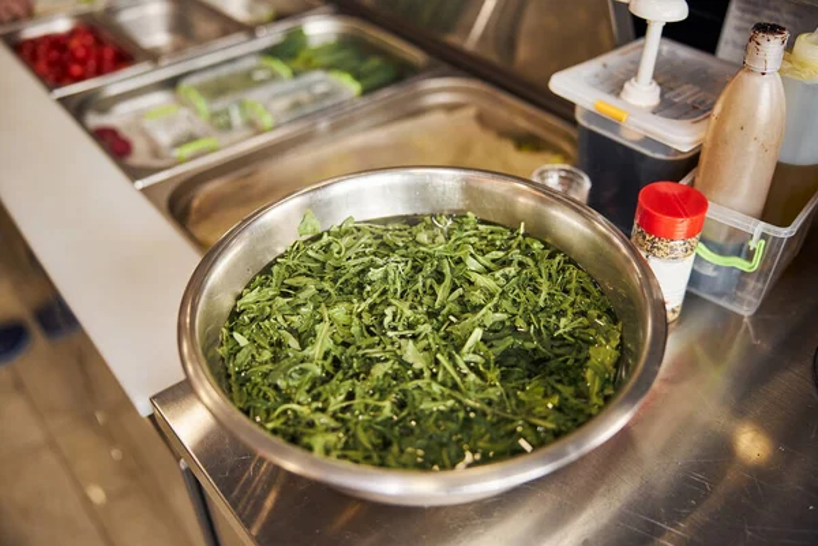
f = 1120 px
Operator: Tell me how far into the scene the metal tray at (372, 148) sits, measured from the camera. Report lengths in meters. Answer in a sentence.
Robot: The camera is separated from the metal tray at (372, 148) by 1.382 m.
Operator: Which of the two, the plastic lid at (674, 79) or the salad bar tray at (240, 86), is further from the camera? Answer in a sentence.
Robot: From the camera's viewpoint, the farther of the plastic lid at (674, 79) and the salad bar tray at (240, 86) is the salad bar tray.
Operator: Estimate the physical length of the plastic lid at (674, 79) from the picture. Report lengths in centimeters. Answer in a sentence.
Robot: Tip to tip, the plastic lid at (674, 79) measures about 16.2 cm.
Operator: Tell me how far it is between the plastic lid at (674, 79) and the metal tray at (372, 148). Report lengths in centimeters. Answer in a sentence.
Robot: The estimated distance from the metal tray at (372, 148) to the plastic lid at (674, 79) is 41.8 cm.
